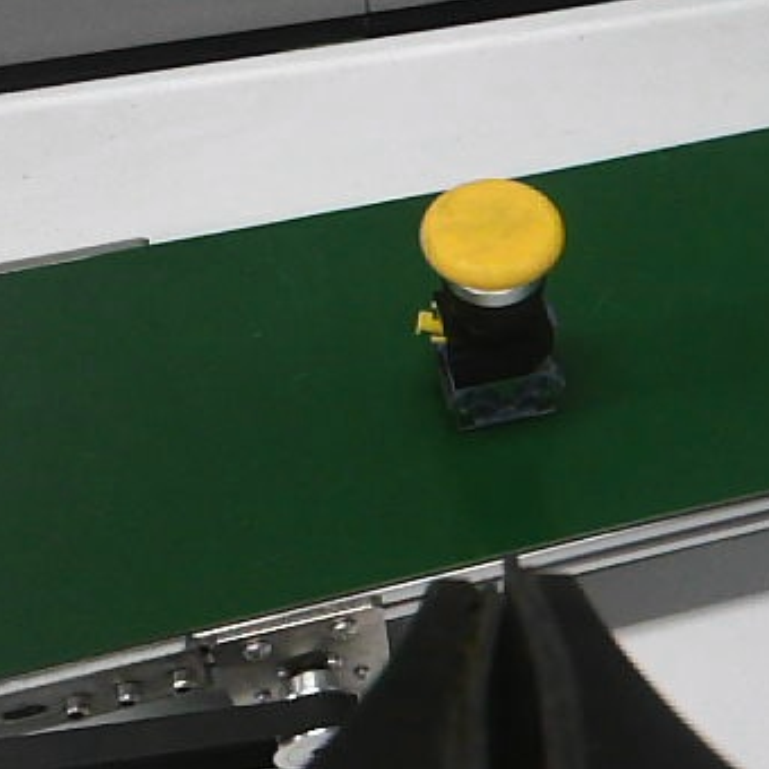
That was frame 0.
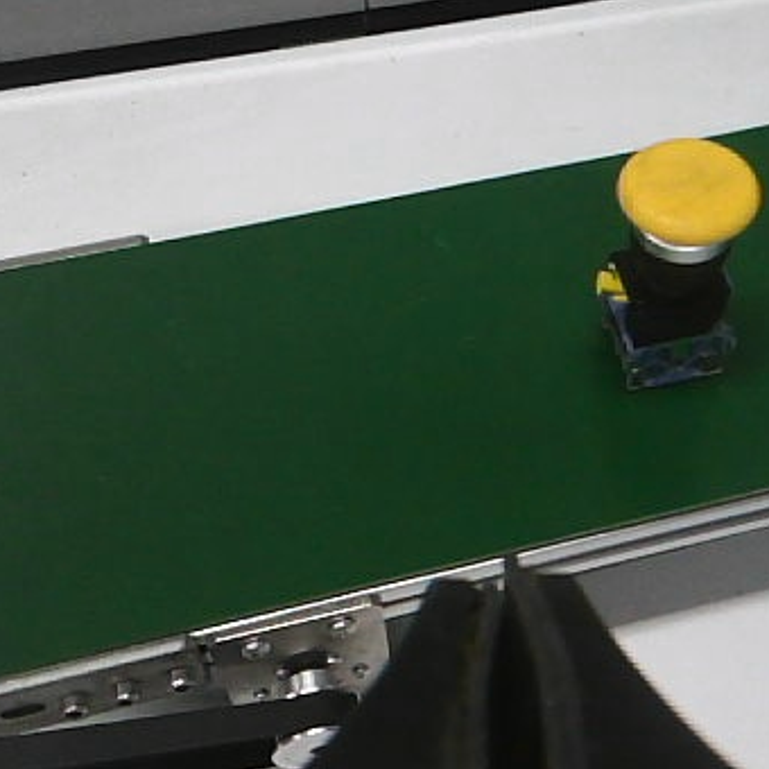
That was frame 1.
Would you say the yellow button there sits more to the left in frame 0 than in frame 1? Yes
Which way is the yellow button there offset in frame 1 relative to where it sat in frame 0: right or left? Right
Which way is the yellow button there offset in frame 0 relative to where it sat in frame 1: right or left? Left
